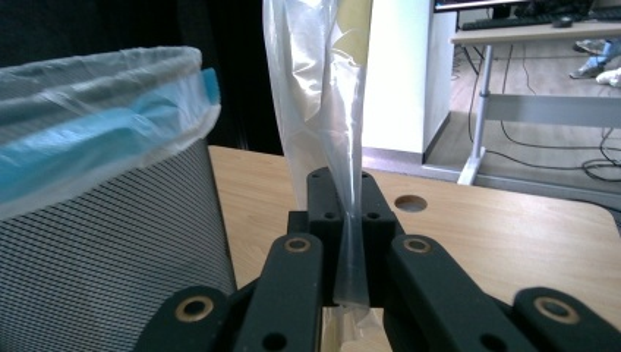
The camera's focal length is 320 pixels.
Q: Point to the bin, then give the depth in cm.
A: column 103, row 206, 18.2 cm
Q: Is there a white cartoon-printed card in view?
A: No.
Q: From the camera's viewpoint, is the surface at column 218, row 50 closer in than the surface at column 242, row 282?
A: No.
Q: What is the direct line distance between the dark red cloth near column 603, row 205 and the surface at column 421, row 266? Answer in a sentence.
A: I can't see the dark red cloth here.
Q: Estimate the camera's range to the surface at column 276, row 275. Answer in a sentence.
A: From the lens, the surface at column 276, row 275 is about 6.2 cm away.
